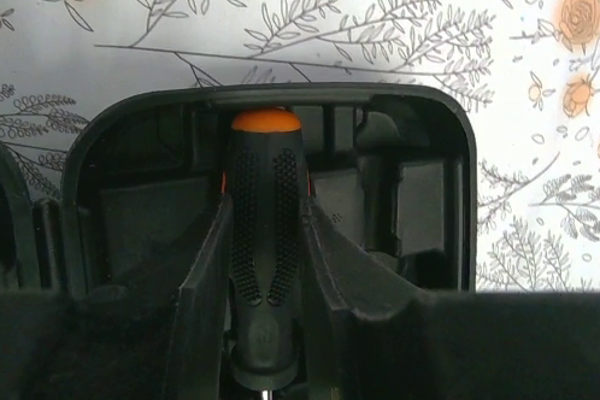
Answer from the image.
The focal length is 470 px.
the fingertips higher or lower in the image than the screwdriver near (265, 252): higher
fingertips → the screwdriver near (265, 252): 1.5cm
